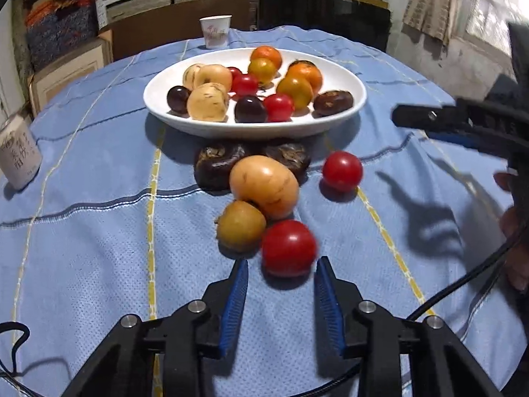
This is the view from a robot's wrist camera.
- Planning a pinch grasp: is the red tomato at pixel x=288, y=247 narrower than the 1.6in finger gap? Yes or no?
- yes
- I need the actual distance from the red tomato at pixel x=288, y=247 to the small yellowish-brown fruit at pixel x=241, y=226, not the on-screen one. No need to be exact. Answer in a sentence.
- The red tomato at pixel x=288, y=247 and the small yellowish-brown fruit at pixel x=241, y=226 are 1in apart.
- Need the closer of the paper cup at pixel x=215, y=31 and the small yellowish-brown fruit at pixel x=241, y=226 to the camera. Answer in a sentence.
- In the comparison between the paper cup at pixel x=215, y=31 and the small yellowish-brown fruit at pixel x=241, y=226, the closer to the camera is the small yellowish-brown fruit.
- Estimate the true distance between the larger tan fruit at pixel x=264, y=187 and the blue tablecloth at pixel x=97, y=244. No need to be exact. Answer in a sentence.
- Measured in 3D, the distance from the larger tan fruit at pixel x=264, y=187 to the blue tablecloth at pixel x=97, y=244 is 5in.
